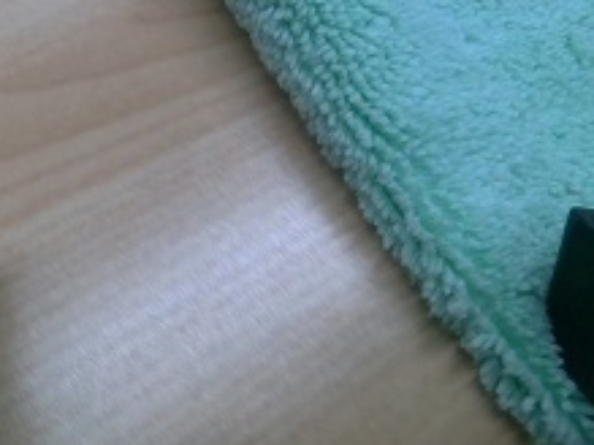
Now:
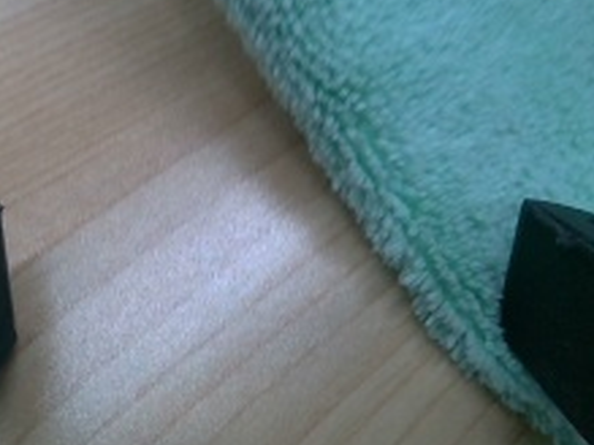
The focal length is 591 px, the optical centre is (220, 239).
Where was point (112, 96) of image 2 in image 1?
[339, 416]
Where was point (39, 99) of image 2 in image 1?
[246, 420]
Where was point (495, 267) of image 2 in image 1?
moved
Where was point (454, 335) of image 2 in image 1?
moved
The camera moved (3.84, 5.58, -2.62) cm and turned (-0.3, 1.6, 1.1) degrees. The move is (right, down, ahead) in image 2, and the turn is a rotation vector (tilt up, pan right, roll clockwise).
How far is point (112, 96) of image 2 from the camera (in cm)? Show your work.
Match in image 1: (339, 416)
Lens distortion: small
Corrected for the turn = (339, 416) rotated by (0.3, -1.6, -1.1) degrees = (325, 410)
Shift in y = 410 - 96 = 314 px
Pixels from centre = 410 - 239 = 171 px
Depth = (focal length × move down - pixels from centre × move ahead) / shift = (591 × 5.58 - 171 × (-2.62)) / 314 = (3297.78 - (-448.02)) / 314 = 3745.8 / 314 = 11.9 cm
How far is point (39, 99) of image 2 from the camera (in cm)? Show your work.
Match in image 1: (246, 420)
Lens distortion: small
Corrected for the turn = (246, 420) rotated by (0.3, -1.6, -1.1) degrees = (233, 416)
Shift in y = 416 - 99 = 317 px
Pixels from centre = 416 - 239 = 177 px
Depth = (focal length × move down - pixels from centre × move ahead) / shift = (591 × 5.58 - 177 × (-2.62)) / 317 = (3297.78 - (-463.74)) / 317 = 3761.52 / 317 = 11.9 cm
